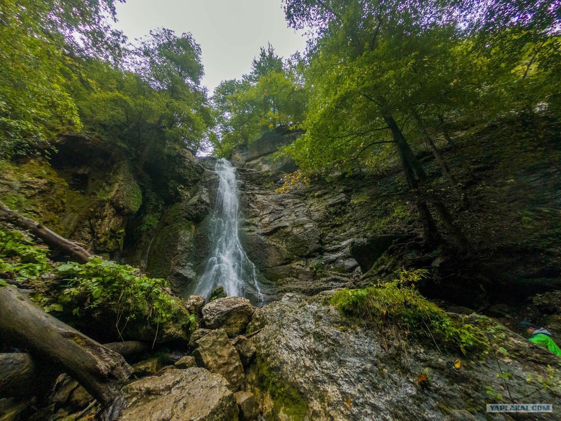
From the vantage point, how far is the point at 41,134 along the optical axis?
17.9 feet

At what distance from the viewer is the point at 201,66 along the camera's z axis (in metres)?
16.6

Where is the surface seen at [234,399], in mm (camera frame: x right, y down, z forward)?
(-565, 2327, 2328)

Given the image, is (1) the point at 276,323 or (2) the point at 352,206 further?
(2) the point at 352,206

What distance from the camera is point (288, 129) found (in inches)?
739

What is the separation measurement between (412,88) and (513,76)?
275 centimetres

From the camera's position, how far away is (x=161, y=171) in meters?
15.0

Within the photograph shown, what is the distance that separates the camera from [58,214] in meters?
8.28

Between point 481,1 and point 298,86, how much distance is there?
1486cm

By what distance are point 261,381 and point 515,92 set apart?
9.03 meters

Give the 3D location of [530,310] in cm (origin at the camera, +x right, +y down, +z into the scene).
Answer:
(528, 211, 399)

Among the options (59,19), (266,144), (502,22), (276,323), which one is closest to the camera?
(276,323)

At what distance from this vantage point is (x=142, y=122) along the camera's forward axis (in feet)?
44.8

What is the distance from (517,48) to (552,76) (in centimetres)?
111

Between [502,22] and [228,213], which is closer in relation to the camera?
[502,22]

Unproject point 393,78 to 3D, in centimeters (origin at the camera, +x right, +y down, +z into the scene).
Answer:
(294, -343, 490)

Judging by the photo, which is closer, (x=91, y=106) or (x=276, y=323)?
(x=276, y=323)

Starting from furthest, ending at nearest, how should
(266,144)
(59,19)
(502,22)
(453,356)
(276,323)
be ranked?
(266,144)
(59,19)
(502,22)
(276,323)
(453,356)

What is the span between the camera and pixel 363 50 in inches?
260

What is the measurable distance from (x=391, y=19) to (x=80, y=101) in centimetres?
1423

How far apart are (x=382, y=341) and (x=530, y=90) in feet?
24.5

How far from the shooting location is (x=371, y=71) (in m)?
5.02

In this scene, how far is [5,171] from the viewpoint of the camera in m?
6.71
